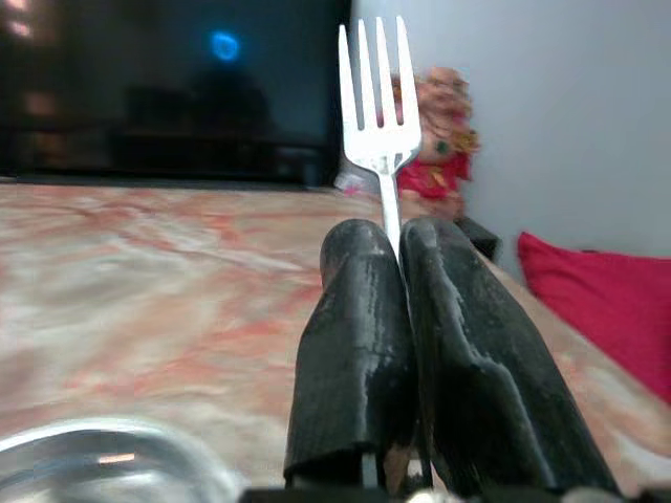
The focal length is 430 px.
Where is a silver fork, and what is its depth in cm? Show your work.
Position in the image: (373, 147)
Edge pixels: (344, 140), (421, 135)
Span in the image = √((421 − 344)² + (140 − 135)²) = 77 px
Physical span ≈ 2.1 cm
Distance from the camera = focal length × physical span / span in the image = 430 × 2.1 / 77 = 11.7 cm
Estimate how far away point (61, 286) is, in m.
0.444
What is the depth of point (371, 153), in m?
0.119
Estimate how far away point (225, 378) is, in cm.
32.6
